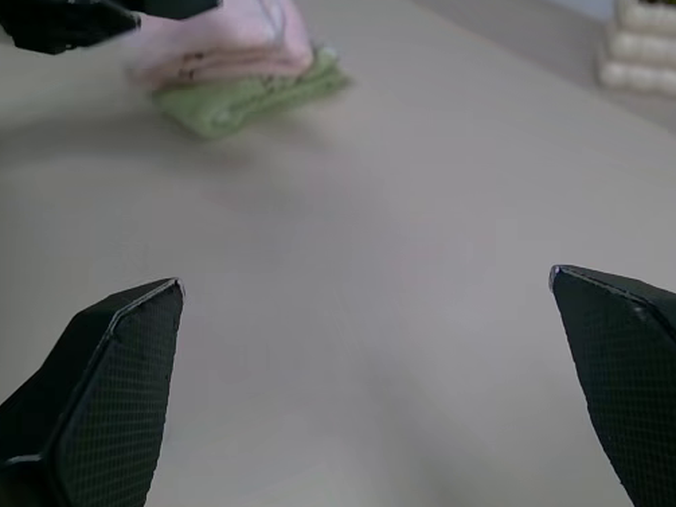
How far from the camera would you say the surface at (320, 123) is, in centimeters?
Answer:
About 46.0 cm
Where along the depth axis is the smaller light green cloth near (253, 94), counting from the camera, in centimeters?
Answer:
About 44.3 cm
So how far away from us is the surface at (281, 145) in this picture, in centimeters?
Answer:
About 42.8 cm
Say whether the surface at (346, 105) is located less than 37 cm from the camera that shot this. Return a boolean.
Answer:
False
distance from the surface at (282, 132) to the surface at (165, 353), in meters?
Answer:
About 0.378 m
